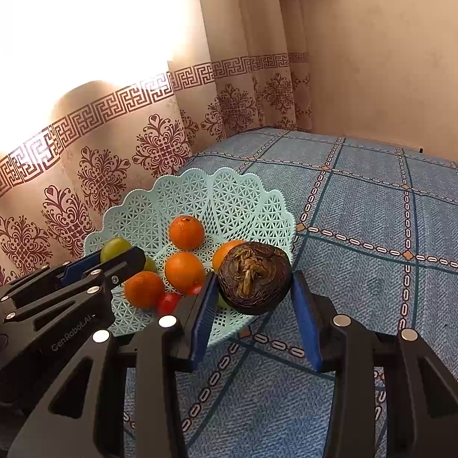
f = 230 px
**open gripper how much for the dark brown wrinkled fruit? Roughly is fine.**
37 millimetres.

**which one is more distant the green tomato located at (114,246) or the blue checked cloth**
The blue checked cloth.

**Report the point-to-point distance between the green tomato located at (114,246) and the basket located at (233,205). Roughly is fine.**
145 millimetres.

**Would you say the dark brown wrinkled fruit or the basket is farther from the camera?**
The basket.

